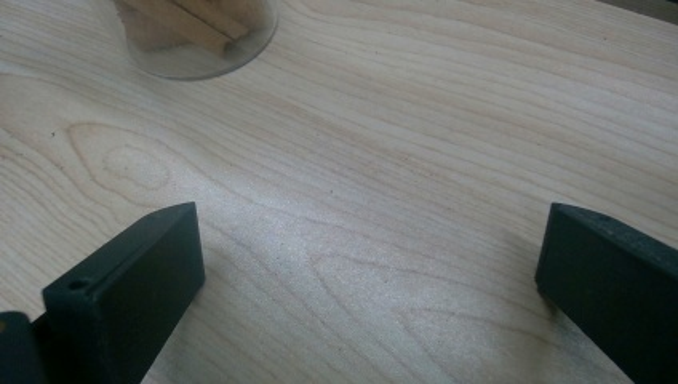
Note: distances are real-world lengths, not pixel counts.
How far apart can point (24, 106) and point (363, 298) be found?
16.7 centimetres

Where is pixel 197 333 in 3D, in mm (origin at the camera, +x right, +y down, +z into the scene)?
(-43, 43, 106)

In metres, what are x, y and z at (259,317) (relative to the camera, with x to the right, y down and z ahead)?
(-0.025, 0.039, 0.108)

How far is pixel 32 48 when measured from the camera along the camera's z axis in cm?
16.8

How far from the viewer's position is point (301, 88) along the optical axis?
152 millimetres

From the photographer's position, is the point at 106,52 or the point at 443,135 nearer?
the point at 443,135

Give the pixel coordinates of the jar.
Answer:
(195,36)

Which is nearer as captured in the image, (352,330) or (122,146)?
(352,330)

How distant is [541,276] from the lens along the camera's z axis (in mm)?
100

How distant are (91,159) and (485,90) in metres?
0.17

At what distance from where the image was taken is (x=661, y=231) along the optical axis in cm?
11.8

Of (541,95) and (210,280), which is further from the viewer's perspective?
(541,95)

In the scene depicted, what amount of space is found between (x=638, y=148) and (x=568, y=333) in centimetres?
8.3

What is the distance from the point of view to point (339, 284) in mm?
113

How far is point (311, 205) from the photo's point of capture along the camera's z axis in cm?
12.6

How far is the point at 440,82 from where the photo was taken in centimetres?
15.2

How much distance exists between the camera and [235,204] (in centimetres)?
12.7

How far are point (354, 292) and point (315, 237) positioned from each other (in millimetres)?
23
